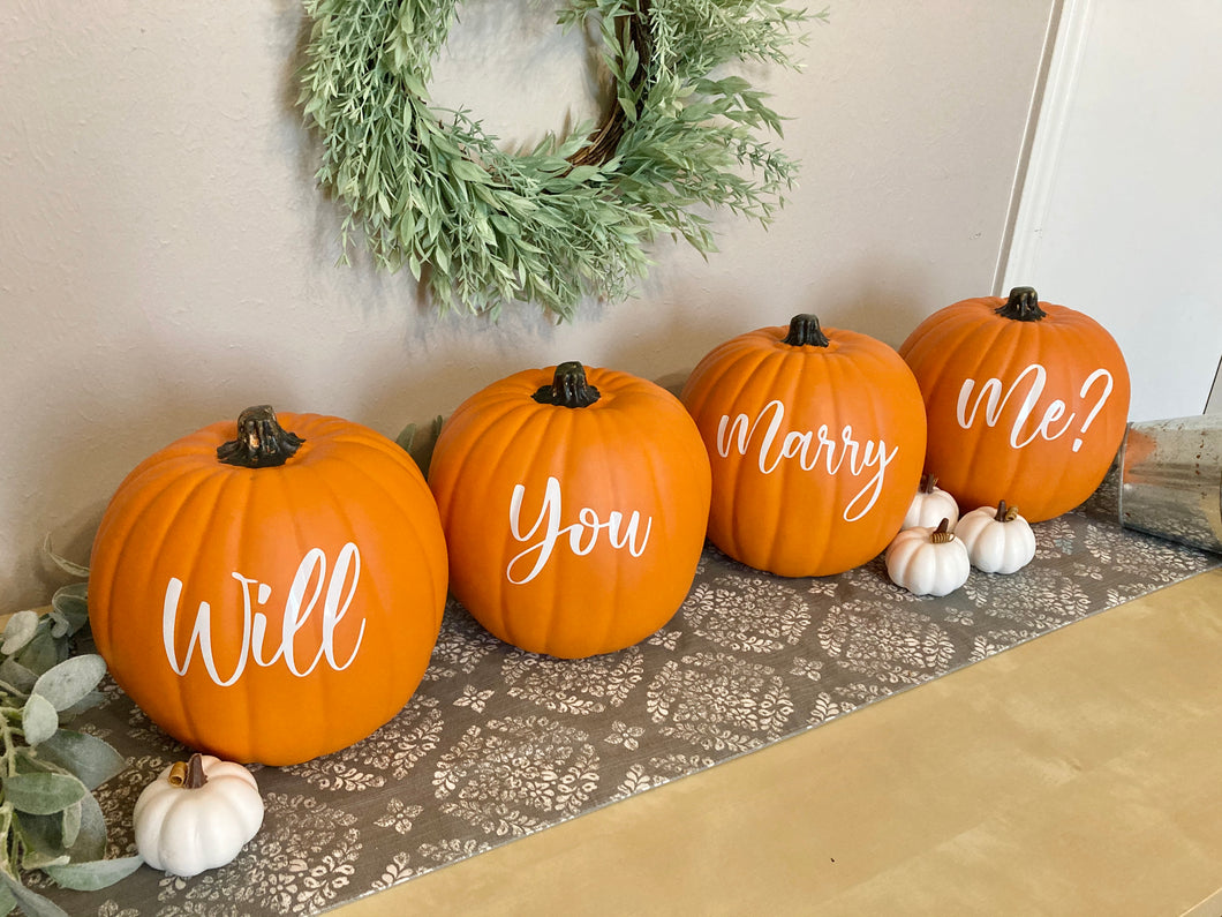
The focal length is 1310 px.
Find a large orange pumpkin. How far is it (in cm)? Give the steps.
Location: (270, 586)
Opposite edges: (111, 674), (429, 495)
Size in pixels = √((429 - 111)² + (674 - 495)²) = 365 px
Physical size ≈ 24.0 cm
Depth = focal length · physical size / size in pixels = 1310 · 24.0 / 365 = 86.1 cm
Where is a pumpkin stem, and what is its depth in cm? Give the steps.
Location: (259, 441)
Opposite edges: (217, 450), (296, 434)
Size in pixels = √((296 - 217)² + (450 - 434)²) = 81 px
Physical size ≈ 5.4 cm
Depth = focal length · physical size / size in pixels = 1310 · 5.4 / 81 = 87.3 cm
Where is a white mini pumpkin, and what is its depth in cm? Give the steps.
Location: (197, 816)
Opposite edges: (138, 850), (255, 781)
Size in pixels = √((255 - 138)² + (850 - 781)²) = 136 px
Physical size ≈ 8.4 cm
Depth = focal length · physical size / size in pixels = 1310 · 8.4 / 136 = 80.9 cm
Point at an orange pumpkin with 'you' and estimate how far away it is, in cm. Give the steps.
Location: (571, 506)
Opposite edges: (558, 367), (586, 655)
Size in pixels = √((586 - 558)² + (655 - 367)²) = 289 px
Physical size ≈ 21.7 cm
Depth = focal length · physical size / size in pixels = 1310 · 21.7 / 289 = 98.4 cm
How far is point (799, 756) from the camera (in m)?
0.933
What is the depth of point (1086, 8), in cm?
138.2
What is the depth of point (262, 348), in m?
1.061
